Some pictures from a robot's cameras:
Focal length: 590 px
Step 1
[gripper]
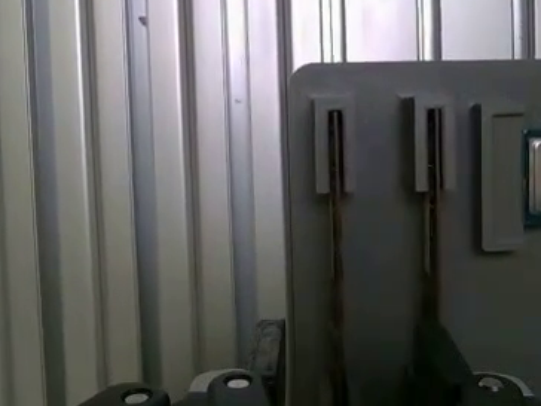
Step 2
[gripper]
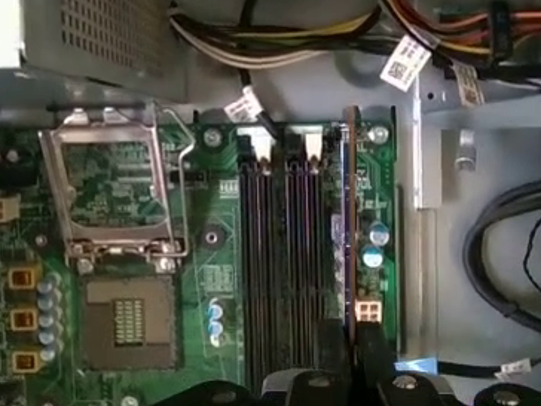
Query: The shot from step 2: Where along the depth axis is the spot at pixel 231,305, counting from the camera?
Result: 26.6cm
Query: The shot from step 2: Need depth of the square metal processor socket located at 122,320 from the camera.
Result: 26.9cm
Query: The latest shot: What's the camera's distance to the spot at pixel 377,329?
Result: 15.3cm
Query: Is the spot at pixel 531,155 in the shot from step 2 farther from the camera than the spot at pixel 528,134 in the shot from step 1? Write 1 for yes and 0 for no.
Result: 1
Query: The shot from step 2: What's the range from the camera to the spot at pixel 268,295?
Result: 25.9cm
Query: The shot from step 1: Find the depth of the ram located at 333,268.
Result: 23.4cm
